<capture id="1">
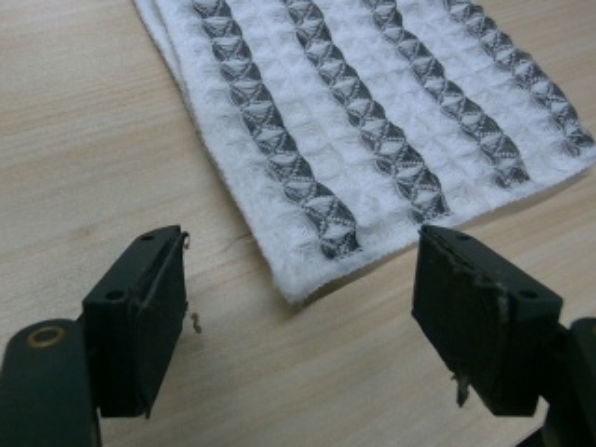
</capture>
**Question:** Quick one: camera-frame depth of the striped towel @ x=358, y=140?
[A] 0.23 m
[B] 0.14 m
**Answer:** [B]

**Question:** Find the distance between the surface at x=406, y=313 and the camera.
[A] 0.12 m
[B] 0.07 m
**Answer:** [A]

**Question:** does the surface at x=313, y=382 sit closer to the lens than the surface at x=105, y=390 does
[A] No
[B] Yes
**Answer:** [A]

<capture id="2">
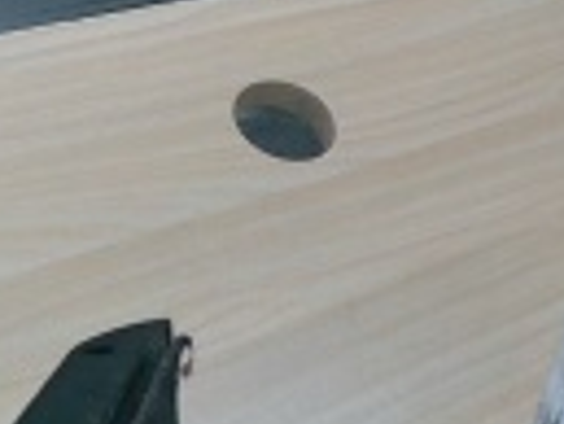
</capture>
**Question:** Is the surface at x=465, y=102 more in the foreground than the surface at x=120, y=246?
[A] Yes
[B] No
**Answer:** [B]

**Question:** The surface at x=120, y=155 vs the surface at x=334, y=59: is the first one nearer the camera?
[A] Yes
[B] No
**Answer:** [A]

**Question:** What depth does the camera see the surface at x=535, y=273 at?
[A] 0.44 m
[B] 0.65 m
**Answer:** [A]

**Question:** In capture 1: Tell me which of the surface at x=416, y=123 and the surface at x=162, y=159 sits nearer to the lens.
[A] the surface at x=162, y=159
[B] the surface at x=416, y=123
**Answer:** [A]

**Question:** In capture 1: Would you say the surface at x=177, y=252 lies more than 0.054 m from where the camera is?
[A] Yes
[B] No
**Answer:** [A]

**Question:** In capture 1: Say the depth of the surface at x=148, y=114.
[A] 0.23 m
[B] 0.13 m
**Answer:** [B]

